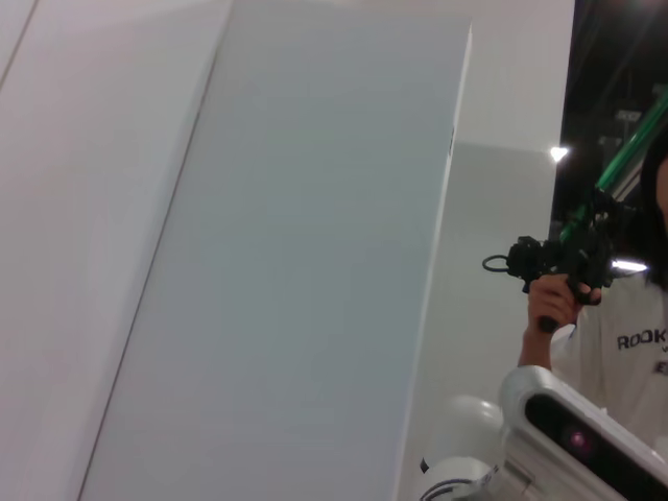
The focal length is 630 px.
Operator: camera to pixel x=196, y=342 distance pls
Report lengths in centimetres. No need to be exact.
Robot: About 85 cm from the camera.
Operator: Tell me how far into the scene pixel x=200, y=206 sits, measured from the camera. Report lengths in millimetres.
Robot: Its depth is about 901 mm.
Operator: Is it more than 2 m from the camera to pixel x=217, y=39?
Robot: Nope.
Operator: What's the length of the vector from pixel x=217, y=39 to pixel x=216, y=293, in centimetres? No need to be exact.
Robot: Just about 40 cm.
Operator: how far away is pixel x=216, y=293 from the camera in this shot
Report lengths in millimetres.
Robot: Approximately 864 mm.
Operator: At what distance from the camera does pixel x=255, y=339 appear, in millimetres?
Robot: Around 843 mm.
